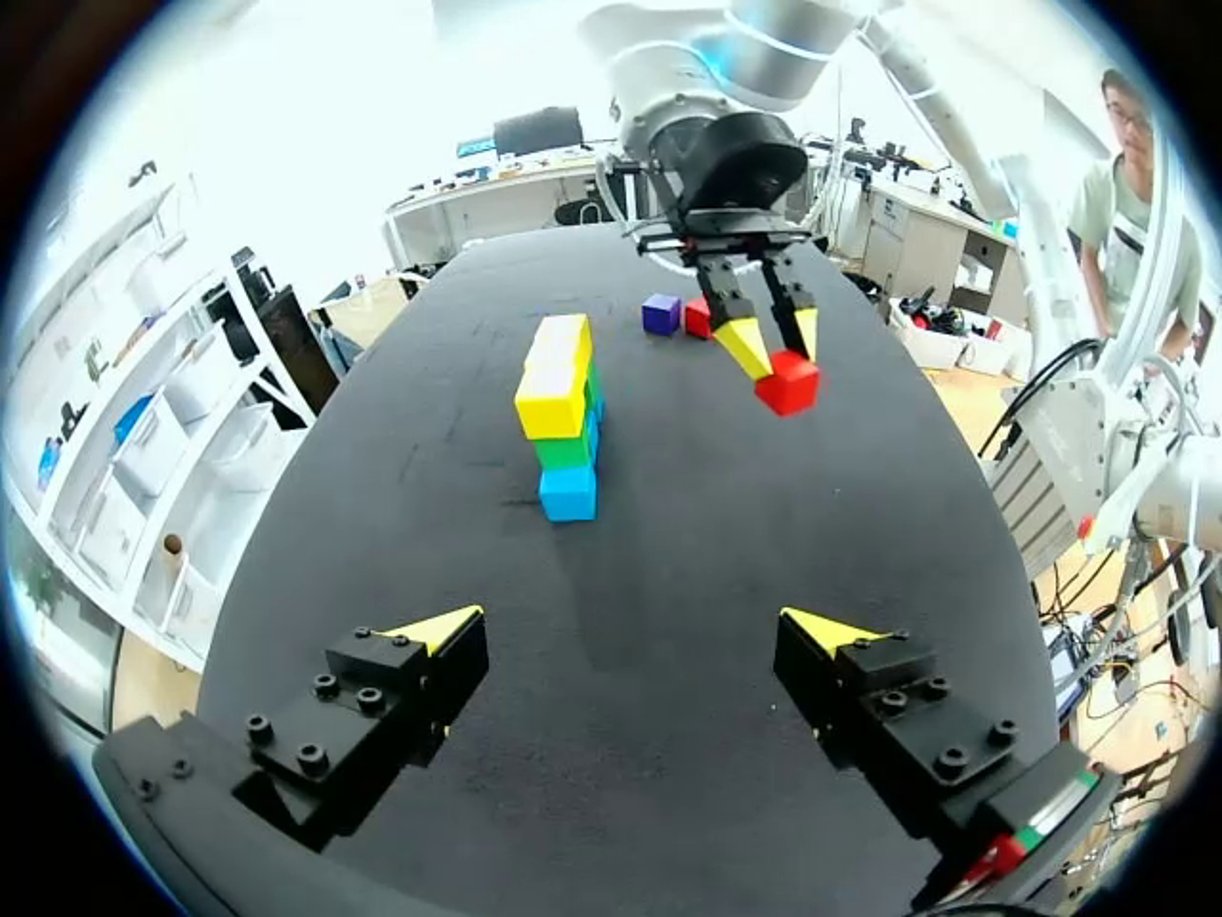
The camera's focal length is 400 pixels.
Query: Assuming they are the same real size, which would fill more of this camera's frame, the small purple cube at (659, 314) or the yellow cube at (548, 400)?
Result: The yellow cube.
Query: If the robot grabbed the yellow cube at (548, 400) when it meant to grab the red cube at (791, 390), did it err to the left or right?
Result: Left.
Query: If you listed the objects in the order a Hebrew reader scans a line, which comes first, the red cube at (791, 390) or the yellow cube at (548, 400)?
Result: The red cube.
